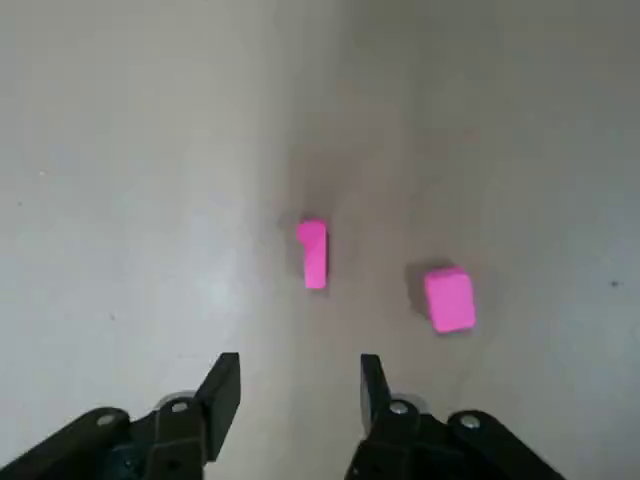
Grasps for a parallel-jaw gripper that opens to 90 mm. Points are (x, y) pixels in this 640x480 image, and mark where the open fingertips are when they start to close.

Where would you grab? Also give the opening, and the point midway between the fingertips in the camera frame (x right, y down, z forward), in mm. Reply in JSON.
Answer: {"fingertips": [[406, 302], [487, 291]], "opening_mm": 47, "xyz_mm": [73, 30, 225]}

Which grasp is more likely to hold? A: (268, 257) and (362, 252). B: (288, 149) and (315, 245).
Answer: A

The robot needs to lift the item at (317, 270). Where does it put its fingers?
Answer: [[281, 252], [346, 252]]

